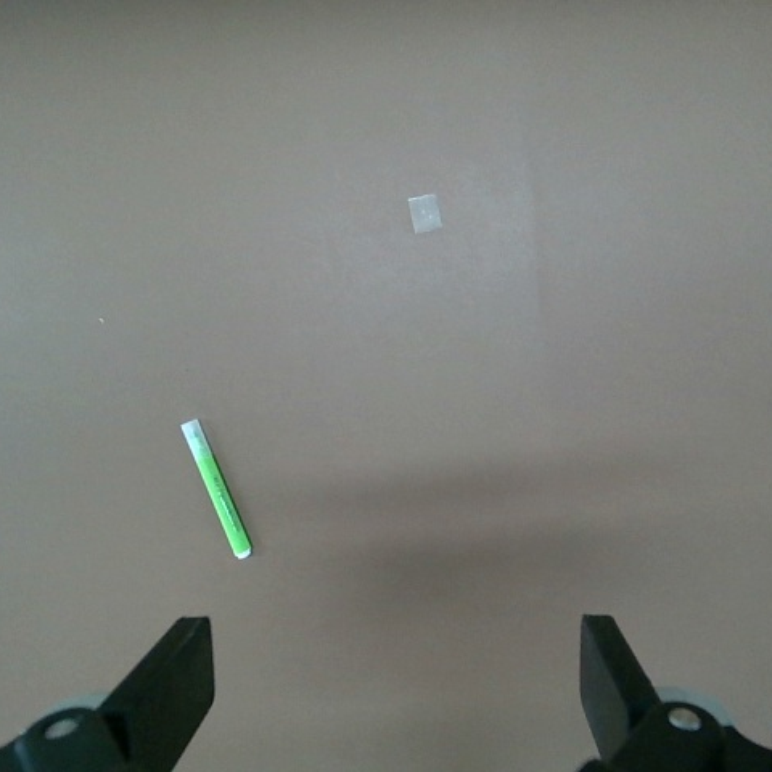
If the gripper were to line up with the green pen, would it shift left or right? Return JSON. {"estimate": "left"}
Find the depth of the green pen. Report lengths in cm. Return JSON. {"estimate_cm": 55.9}
